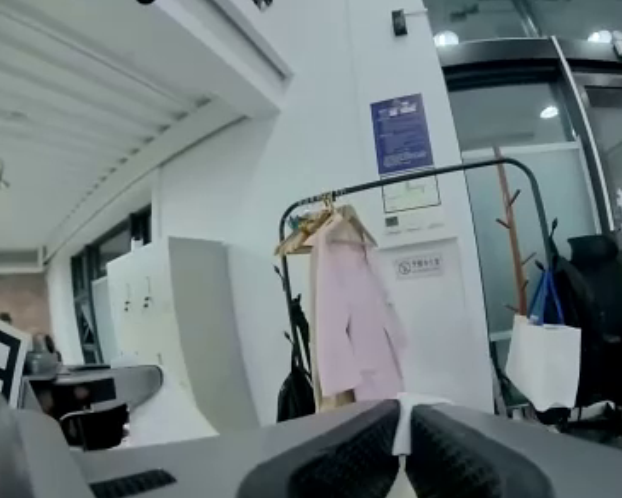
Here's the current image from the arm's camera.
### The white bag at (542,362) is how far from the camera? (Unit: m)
0.54

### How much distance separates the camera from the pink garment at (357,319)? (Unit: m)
0.88

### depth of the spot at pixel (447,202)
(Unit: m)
1.19

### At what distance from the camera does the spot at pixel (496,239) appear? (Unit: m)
1.35

